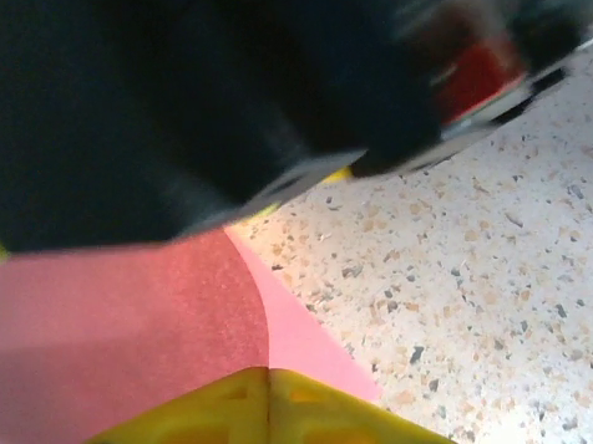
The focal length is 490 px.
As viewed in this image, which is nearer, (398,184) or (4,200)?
(4,200)

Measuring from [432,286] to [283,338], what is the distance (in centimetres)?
4.7

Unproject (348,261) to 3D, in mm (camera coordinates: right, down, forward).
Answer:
(15, 11, 141)

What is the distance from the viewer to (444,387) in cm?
13.6

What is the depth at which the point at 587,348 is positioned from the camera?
0.484 feet

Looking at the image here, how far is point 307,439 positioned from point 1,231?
5.2 cm

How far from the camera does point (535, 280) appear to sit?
0.497 feet

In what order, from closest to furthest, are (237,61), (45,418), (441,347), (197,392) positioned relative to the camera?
1. (237,61)
2. (197,392)
3. (45,418)
4. (441,347)

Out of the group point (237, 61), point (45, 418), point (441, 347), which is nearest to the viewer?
point (237, 61)

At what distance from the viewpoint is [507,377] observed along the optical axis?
14.0 centimetres

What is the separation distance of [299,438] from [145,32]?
0.183ft

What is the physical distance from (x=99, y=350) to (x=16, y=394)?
0.071 ft

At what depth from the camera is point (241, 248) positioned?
0.446ft

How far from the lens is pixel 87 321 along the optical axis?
12.1cm

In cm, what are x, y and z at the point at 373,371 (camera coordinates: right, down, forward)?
(2.1, 4.0, 13.3)

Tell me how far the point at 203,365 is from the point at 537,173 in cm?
12.2

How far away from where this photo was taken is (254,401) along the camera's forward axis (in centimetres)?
7.7

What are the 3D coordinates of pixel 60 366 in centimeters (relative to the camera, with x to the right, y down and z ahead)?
(-5.9, 3.6, 11.7)

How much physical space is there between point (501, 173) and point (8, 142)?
14.5cm

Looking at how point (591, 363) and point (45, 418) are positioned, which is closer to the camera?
point (45, 418)

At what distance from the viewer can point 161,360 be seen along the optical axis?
0.398 feet

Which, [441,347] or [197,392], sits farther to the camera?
[441,347]

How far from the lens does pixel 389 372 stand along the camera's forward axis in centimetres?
13.4
